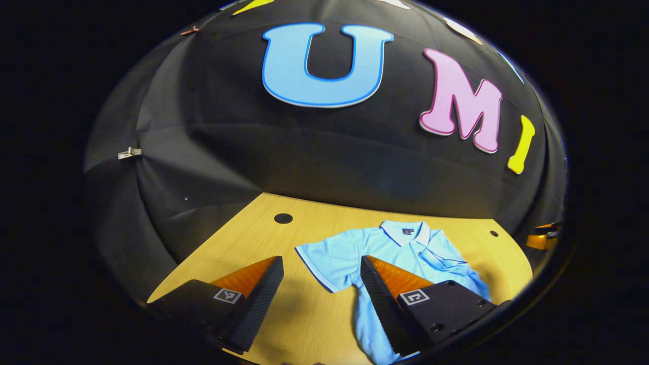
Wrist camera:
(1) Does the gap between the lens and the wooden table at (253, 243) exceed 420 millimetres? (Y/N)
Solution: N
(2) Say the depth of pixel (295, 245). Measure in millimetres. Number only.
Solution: 339
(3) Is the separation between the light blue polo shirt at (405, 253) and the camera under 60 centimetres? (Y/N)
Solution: Y
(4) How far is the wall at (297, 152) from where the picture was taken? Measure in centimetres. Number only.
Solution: 42.0
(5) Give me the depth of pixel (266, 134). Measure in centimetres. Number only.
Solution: 38.9
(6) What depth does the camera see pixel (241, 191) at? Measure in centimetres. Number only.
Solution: 51.1
